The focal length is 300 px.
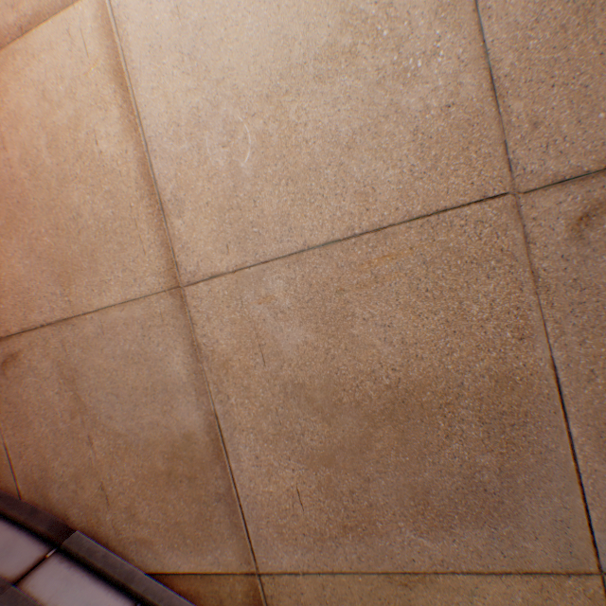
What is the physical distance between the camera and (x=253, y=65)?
132 centimetres

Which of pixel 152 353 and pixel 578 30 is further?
pixel 152 353

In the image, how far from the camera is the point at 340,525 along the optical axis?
143 cm

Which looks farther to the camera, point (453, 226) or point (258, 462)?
point (258, 462)

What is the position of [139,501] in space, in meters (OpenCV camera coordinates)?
(-0.92, 1.11, 1.70)

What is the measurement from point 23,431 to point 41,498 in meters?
0.44

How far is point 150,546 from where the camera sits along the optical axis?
5.63 ft

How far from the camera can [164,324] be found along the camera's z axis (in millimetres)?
1556

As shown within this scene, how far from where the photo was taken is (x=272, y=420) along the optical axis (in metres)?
1.46

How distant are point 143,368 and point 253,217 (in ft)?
3.26

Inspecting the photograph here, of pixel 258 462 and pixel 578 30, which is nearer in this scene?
pixel 578 30

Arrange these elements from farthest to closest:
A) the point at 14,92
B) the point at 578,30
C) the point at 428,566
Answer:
the point at 14,92 → the point at 428,566 → the point at 578,30

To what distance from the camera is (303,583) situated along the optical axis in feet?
4.94

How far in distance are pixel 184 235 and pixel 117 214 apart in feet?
1.31

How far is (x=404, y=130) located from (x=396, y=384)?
3.43 feet

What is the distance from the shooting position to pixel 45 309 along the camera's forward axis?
5.69 ft

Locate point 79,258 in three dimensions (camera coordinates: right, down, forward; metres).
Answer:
(-1.21, -0.24, 1.64)

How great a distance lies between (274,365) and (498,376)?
3.10 ft

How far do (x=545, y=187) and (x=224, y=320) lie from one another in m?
1.41

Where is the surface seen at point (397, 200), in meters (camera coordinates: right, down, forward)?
(0.38, -0.42, 1.24)

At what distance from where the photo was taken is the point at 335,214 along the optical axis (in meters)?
1.30

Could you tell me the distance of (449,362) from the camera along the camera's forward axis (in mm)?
1248

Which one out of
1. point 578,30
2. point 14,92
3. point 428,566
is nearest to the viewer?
point 578,30
